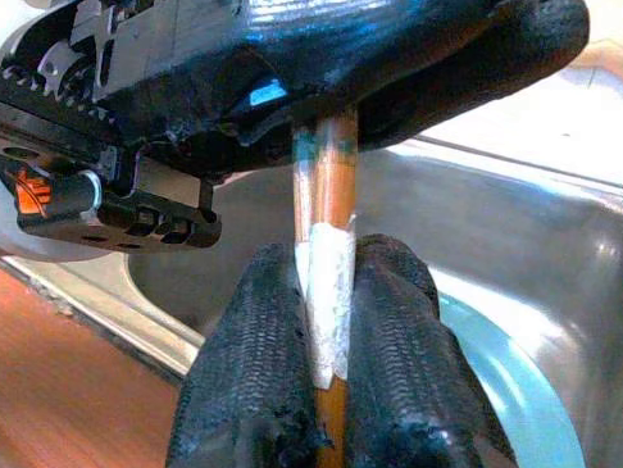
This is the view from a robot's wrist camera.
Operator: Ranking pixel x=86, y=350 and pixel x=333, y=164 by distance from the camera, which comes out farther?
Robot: pixel x=86, y=350
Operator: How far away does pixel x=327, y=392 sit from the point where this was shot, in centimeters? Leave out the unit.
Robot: 7.3
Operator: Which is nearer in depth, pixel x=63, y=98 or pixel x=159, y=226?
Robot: pixel x=63, y=98
